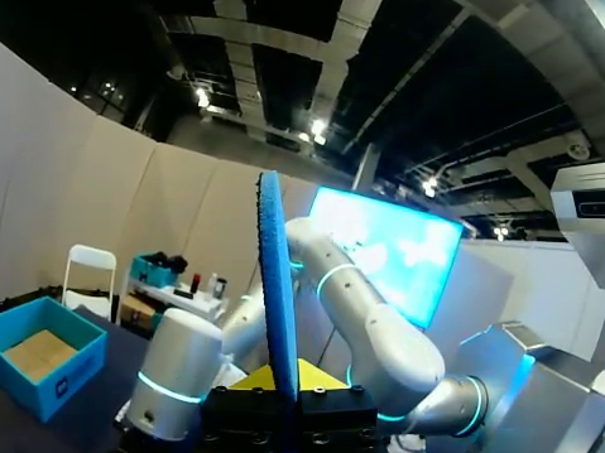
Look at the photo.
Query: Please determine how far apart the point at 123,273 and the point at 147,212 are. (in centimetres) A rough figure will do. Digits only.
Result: 72
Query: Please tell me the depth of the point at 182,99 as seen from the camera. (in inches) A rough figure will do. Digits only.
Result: 239
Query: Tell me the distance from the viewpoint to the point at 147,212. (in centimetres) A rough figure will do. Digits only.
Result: 246
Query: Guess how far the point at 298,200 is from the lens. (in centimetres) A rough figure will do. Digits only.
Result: 229
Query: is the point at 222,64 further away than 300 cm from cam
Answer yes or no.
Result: yes
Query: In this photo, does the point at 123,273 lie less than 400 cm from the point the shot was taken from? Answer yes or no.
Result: yes
